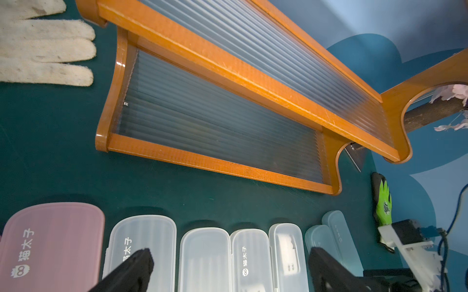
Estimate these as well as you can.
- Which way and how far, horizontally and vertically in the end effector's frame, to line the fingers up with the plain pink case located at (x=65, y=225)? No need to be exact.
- It's 17cm left and 5cm down in the gripper's frame.
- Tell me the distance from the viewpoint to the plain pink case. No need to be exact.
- Roughly 17cm from the viewpoint.
